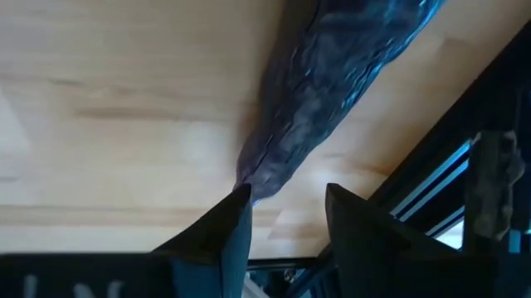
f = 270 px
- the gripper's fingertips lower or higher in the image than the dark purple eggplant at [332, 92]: lower
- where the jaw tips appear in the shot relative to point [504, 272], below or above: above
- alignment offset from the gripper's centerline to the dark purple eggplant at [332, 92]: 1 cm right, 4 cm up
